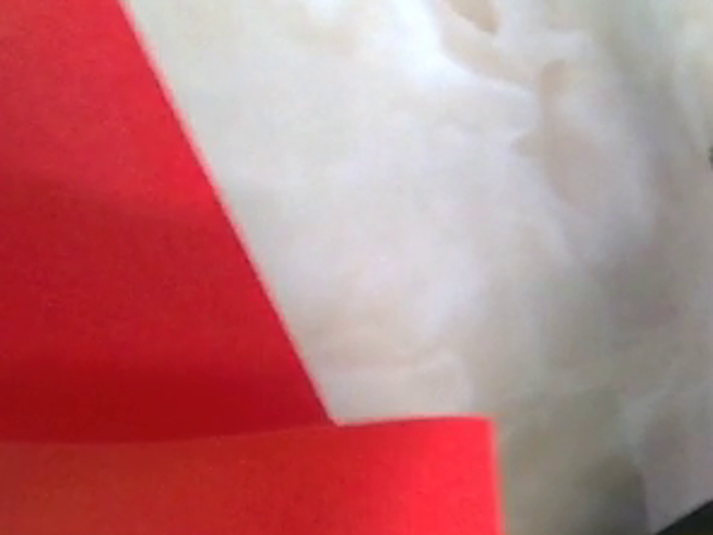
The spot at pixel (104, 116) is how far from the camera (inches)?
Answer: Approximately 4 inches
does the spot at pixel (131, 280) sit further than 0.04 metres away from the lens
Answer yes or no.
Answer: Yes
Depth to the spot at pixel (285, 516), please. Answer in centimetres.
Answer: Approximately 11 centimetres
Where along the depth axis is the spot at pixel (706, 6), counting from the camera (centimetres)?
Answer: Approximately 19 centimetres
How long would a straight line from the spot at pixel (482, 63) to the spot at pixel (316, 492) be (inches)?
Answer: Approximately 3 inches
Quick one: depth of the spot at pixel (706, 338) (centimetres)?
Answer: Approximately 19 centimetres
